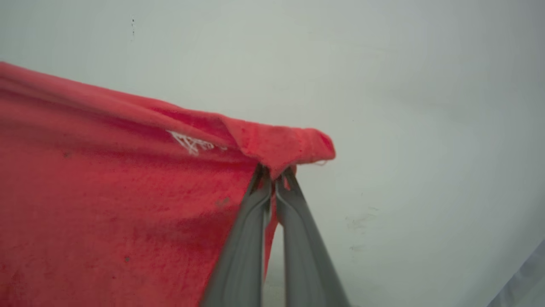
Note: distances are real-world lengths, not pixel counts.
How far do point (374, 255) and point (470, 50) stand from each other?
57.2cm

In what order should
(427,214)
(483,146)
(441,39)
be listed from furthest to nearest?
1. (427,214)
2. (483,146)
3. (441,39)

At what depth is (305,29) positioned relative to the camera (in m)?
0.441

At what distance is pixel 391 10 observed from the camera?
0.417 metres

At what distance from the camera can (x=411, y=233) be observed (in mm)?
577

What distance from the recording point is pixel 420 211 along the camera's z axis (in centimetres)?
55.1

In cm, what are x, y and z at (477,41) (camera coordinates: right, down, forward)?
(43.4, -22.9, 41.4)

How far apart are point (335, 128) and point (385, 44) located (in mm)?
206

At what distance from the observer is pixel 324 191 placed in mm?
555

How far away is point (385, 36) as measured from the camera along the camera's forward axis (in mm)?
432

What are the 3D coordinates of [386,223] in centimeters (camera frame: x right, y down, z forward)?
(32.0, 20.3, 57.2)

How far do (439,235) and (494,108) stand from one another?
35.9 centimetres

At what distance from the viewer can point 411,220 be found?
0.563 m

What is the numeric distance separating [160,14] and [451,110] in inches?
27.37

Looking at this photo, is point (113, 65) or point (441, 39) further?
point (113, 65)

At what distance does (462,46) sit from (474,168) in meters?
0.296

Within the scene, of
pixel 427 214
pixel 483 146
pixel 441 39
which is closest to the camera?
pixel 441 39

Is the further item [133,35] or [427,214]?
[427,214]

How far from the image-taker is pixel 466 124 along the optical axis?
1.542ft

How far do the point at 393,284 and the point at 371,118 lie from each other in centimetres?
54.9

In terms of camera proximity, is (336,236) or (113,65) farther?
(336,236)

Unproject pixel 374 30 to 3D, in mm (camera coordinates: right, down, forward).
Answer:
(218, -254, 430)

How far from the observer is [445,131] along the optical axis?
47.9cm
